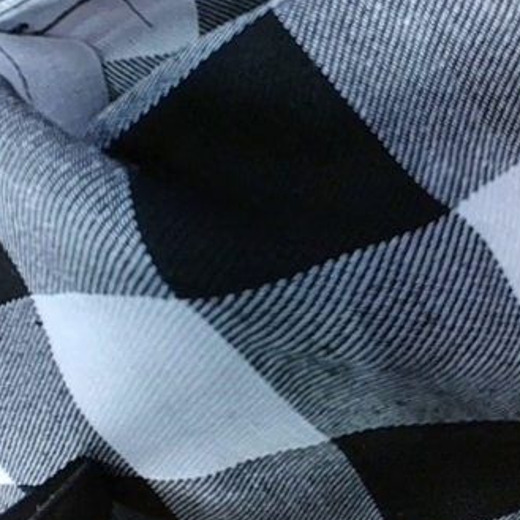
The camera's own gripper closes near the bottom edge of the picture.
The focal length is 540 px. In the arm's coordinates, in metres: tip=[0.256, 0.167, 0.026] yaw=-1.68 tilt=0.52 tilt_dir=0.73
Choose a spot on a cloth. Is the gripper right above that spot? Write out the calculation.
Cloth: at (326, 204)
Going straight down, the gripper lands at: (330, 495)
Offset right in the picture ≈ 0.007 m
Offset up in the picture ≈ 0.057 m
Picture right, in the arm's axes = (cos(yaw), sin(yaw)) = (cos(-1.68), sin(-1.68)) = (-0.109, -0.994)
Picture up, in the arm's axes = (-sin(yaw), cos(yaw)) = (0.994, -0.109)
Move = offset right × picture right + offset up × picture up = 0.007 × (-0.109, -0.994) + 0.057 × (0.994, -0.109) = (0.056, -0.013) m
New position = tip + move = (0.256, 0.167) + (0.056, -0.013) = (0.312, 0.154) m
Length of the move = √(0.056² + (-0.013)²) = 0.057 m
Lined up (within 0.02 m)? 0.057 ≥ 0.02, so no
